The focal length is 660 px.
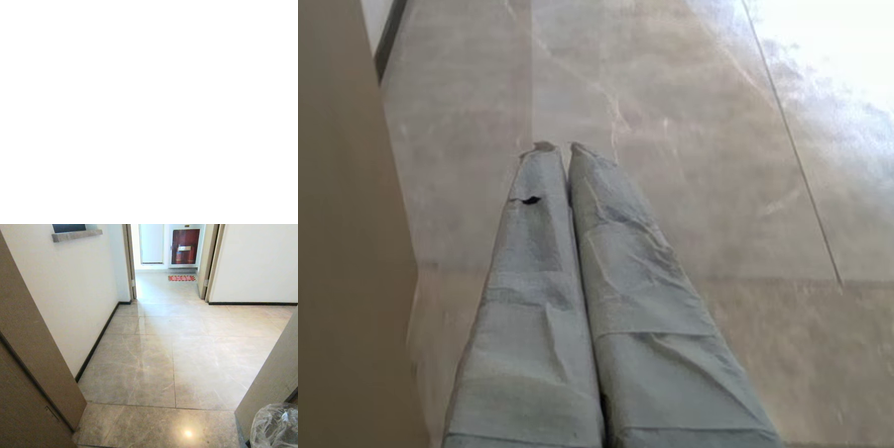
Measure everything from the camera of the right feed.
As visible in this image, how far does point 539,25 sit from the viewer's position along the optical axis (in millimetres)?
1417

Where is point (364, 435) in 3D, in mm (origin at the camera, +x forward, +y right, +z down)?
(516, -186, 170)

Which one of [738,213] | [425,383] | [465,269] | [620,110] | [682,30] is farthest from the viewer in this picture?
[682,30]

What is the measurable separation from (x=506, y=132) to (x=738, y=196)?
1.346 feet

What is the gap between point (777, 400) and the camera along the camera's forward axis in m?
0.864

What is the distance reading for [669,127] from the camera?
1210 mm

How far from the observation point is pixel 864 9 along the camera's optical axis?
1.524 meters

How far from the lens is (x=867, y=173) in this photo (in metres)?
1.156

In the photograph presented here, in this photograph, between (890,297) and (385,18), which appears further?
(385,18)

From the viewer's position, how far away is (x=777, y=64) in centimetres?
136.1

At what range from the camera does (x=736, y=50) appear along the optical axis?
1.389m

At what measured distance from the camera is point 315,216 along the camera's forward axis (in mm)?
402

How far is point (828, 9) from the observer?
1511 mm

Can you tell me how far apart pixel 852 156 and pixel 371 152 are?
2.903 ft

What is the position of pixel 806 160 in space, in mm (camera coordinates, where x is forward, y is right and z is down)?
(1172, 351, -109)

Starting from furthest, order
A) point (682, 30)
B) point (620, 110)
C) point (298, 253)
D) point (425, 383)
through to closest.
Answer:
point (682, 30), point (620, 110), point (425, 383), point (298, 253)

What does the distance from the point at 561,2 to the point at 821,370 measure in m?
0.977

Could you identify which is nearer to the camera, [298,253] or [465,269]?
[298,253]

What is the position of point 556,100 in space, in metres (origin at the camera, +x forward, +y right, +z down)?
(1.243, -0.078, -0.232)

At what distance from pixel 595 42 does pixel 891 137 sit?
0.584m

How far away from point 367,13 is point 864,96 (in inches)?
37.17

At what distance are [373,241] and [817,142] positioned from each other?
2.891 ft

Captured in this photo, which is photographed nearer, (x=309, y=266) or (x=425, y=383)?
(x=309, y=266)
